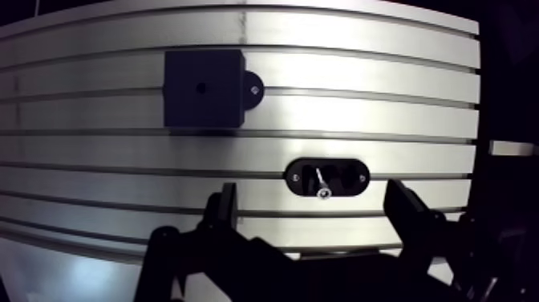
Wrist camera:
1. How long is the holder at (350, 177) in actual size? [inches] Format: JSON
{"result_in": 4.1}
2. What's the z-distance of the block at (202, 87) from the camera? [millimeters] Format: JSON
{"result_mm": 285}
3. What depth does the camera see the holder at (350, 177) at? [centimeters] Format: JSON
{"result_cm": 34.3}
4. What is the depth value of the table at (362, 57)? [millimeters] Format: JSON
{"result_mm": 344}
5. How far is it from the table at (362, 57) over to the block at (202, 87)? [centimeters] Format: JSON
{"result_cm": 19.6}
